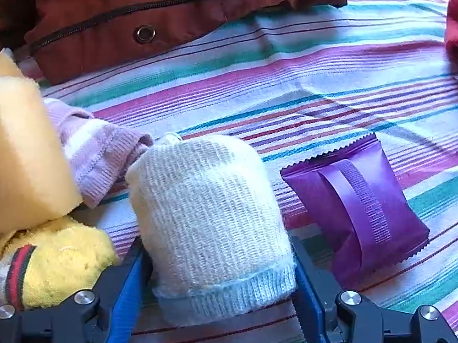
where is the purple packet at 348,189 relative to the cream knitted sock roll at 213,235 in camera left/right, up/down, forward/back terms?
2.1 inches to the right / 0.5 inches up / 0.5 inches forward.

Compared with 1 inch, is the cream knitted sock roll narrower? (Y/N)
N.

